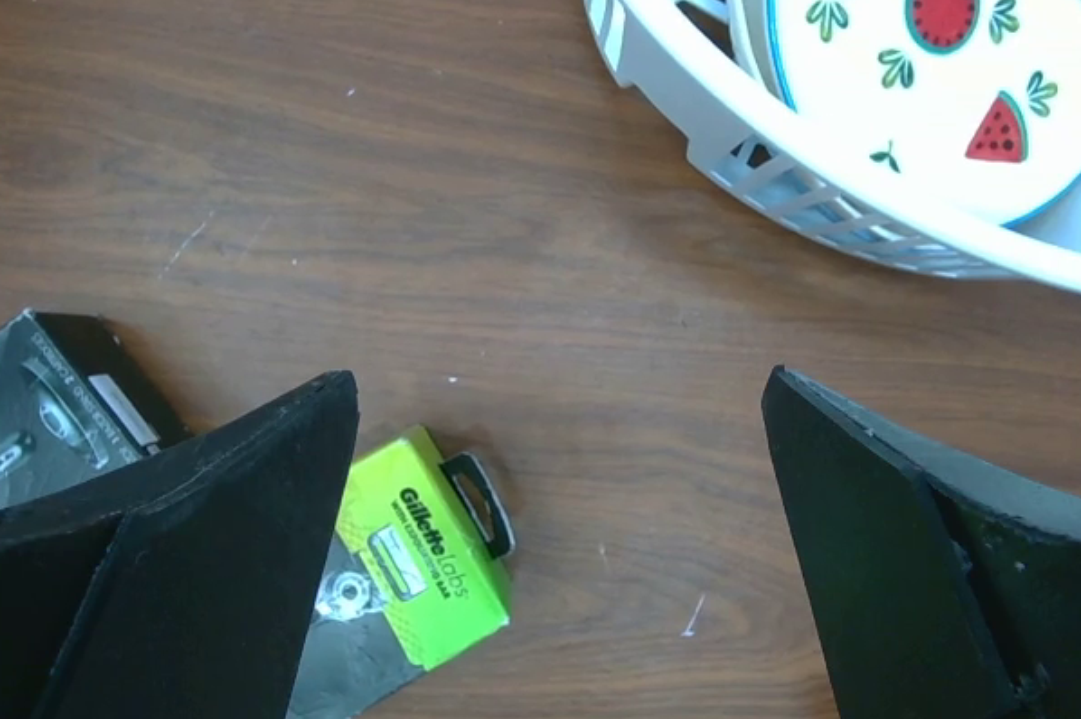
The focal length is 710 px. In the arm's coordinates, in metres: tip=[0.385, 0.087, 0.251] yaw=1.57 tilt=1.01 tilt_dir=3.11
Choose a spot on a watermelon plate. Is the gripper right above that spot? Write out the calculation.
Watermelon plate: pixel (949, 18)
Going straight down, the gripper lands at: (546, 390)
Error right in the image ~ 0.180 m
Error up in the image ~ 0.165 m
Image right, in the arm's axes = (cos(yaw), sin(yaw)) = (cos(1.57), sin(1.57)) = (0.001, 1.000)
Image up, in the arm's axes = (-sin(yaw), cos(yaw)) = (-1.000, 0.001)
Move = error right * image right + error up * image up = 0.180 * (0.001, 1.000) + 0.165 * (-1.000, 0.001) = (-0.165, 0.180) m
New position = tip + move = (0.385, 0.087) + (-0.165, 0.180) = (0.220, 0.267) m
Distance to move = sqrt((-0.165)**2 + 0.180**2) = 0.244 m
Lined up (within 0.02 m)? 0.244 >= 0.02, so no
